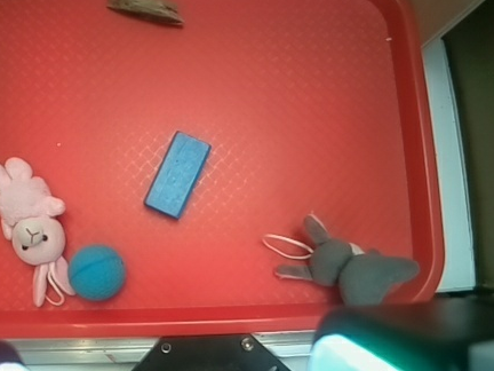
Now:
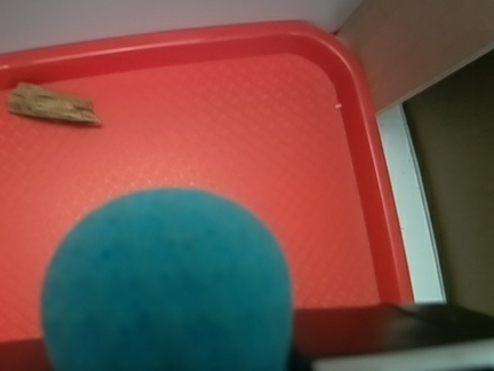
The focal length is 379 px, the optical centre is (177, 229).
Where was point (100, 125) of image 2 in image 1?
[182, 26]
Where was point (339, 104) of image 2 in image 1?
[389, 38]
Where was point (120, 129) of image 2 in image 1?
[198, 33]
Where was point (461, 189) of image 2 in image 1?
[491, 118]
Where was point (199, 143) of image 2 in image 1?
[264, 52]
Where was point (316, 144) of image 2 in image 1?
[365, 68]
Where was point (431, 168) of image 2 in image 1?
[467, 103]
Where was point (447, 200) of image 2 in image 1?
[479, 130]
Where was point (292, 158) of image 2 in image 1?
[343, 76]
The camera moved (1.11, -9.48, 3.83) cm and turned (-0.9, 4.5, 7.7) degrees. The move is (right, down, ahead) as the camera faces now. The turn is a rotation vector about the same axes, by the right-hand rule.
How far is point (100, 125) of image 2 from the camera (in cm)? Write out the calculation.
Match in image 1: (182, 26)
Lens distortion: too large to triangulate
Estimated depth ≈ 26.0 cm
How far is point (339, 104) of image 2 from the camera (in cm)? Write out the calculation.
Match in image 1: (389, 38)
Lens distortion: too large to triangulate
Estimated depth ≈ 27.8 cm
